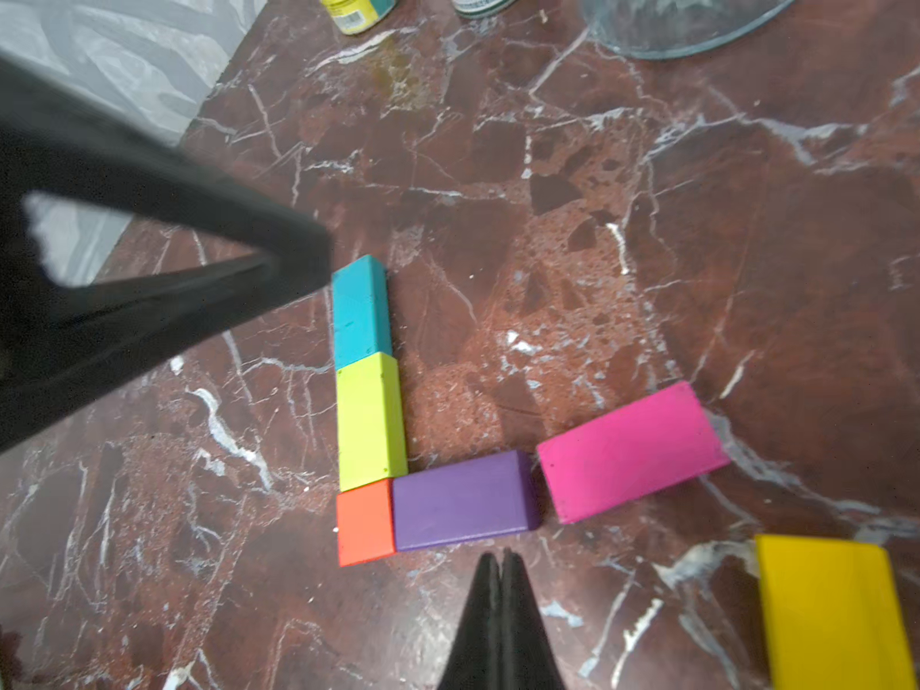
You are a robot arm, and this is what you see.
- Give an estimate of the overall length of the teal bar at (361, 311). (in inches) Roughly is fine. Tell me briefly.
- It comes to about 2 inches.
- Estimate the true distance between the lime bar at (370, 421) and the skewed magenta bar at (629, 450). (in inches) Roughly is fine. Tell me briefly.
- Around 5 inches.
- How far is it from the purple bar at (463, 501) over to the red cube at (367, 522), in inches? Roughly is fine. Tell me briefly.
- Around 2 inches.
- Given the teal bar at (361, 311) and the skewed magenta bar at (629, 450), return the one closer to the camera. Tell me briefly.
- The skewed magenta bar is the nearer one.
